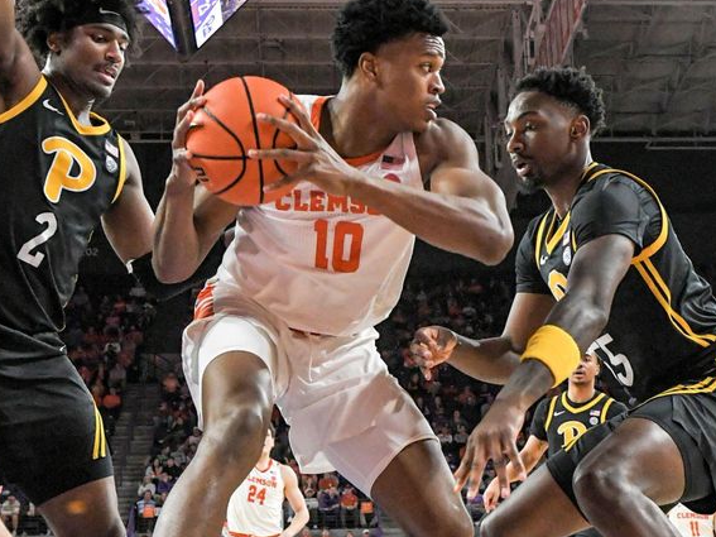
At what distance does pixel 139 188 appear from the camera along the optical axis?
14.7 ft

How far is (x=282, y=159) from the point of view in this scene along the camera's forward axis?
11.3 feet

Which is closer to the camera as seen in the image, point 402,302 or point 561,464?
point 561,464

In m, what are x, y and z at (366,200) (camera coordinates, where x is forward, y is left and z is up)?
(3.47, -0.03, 0.20)

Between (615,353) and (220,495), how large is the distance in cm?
199

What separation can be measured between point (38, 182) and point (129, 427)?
1920 centimetres

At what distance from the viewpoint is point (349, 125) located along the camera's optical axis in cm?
420

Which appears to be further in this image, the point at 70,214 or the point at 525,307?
the point at 525,307

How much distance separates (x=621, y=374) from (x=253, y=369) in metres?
1.76

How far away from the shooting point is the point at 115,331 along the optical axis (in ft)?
82.7

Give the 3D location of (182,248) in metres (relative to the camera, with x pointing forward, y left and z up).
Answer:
(3.89, 0.58, 0.07)

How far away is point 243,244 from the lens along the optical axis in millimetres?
4164

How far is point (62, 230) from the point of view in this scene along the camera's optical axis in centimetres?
405

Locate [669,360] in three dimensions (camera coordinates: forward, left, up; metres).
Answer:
(4.47, -1.18, -0.35)

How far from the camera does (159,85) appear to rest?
2266cm

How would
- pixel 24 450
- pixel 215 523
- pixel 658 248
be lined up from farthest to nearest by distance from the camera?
pixel 658 248, pixel 24 450, pixel 215 523

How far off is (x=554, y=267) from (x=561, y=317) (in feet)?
3.17

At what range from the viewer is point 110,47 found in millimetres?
4312

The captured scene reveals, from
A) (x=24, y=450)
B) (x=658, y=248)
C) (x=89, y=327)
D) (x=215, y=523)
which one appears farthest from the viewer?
(x=89, y=327)

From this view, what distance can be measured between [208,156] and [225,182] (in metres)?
0.10

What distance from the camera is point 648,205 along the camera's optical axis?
451 centimetres

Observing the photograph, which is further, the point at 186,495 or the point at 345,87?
the point at 345,87

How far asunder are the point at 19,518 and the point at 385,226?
47.6 feet
